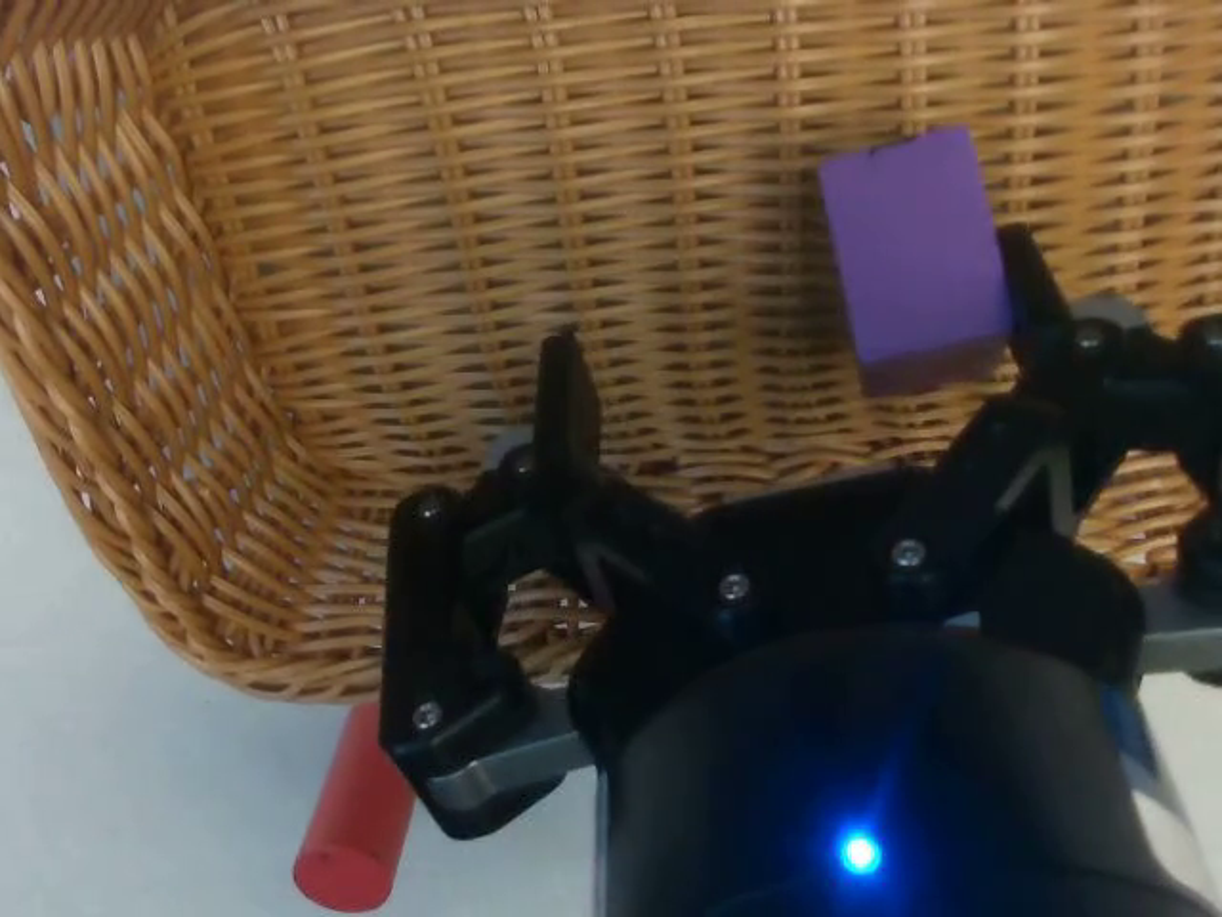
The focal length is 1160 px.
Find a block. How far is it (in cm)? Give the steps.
Location: (909, 218)
Edge pixels: (841, 279), (998, 245)
Size in the image = √((998 − 841)² + (279 − 245)²) = 161 px
Real size ≈ 2.8 cm
Depth = focal length × real size / size in the image = 1160 × 2.8 / 161 = 20.2 cm
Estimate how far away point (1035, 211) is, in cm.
26.4
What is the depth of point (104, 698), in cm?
38.1
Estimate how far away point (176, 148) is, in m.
0.267
